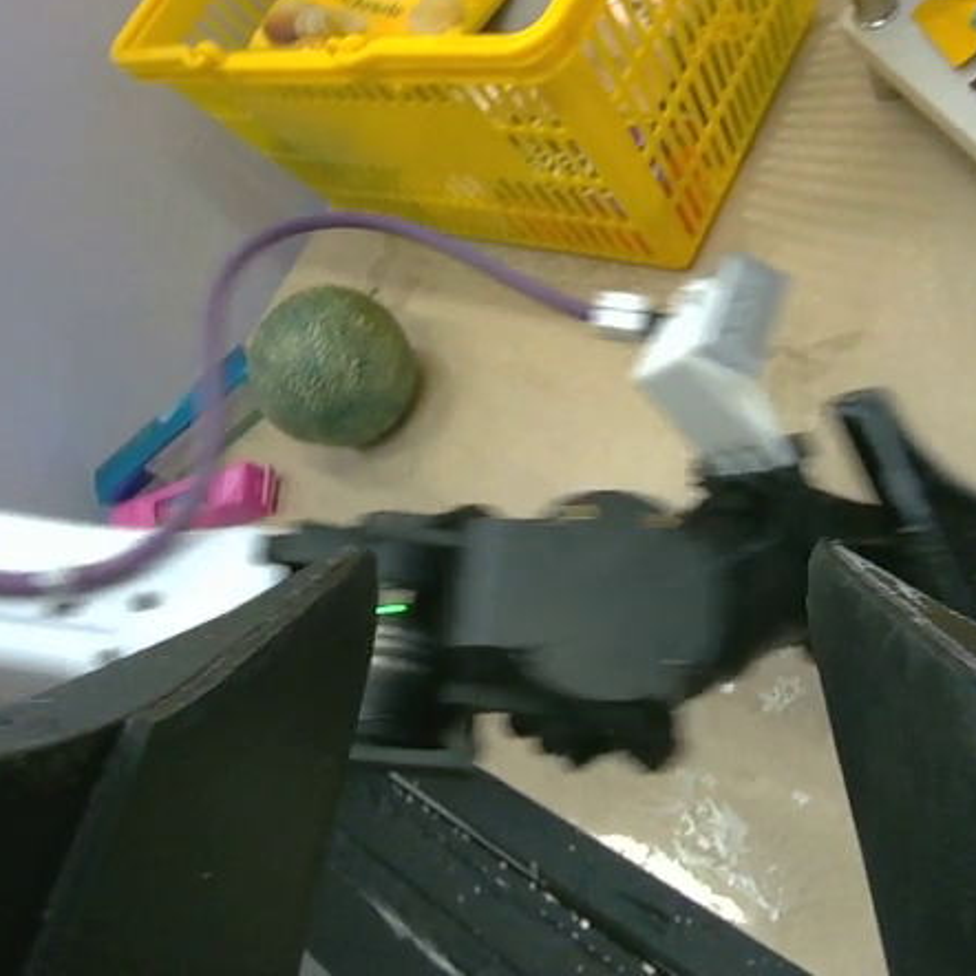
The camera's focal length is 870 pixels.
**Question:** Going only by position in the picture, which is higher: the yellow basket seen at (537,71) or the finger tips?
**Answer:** The yellow basket seen at (537,71) is higher in the picture.

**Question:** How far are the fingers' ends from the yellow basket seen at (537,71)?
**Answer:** Around 34.2 centimeters to the yellow basket seen at (537,71).

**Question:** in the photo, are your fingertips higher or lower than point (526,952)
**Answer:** The fingertips are higher in the photo.

